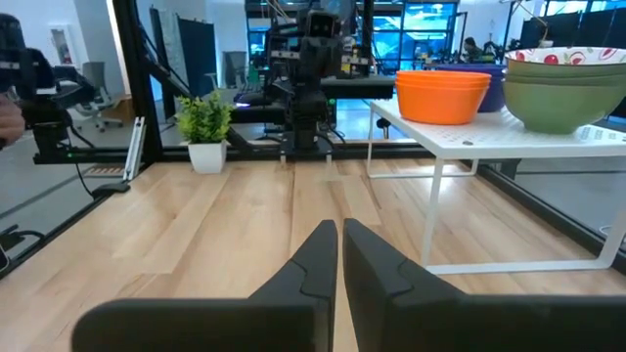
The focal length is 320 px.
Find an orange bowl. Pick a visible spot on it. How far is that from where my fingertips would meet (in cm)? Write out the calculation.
Where the fingertips would meet: at (341, 233), depth ≈ 10.9 cm
Orange bowl: at (431, 106), depth ≈ 39.3 cm
Ahead = object depth − fingertip depth = 39.3 − 10.9 = 28.4 cm
Right of the fingertips ≈ 14.0 cm
Down from the fingertips ≈ -10.9 cm
Total distance = √(ahead² + right² + down²) = √(28.4² + 14.0² + (-10.9)²) = 33.5 cm
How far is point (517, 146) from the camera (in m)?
0.316
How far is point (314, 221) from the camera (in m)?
0.483
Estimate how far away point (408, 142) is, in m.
0.779
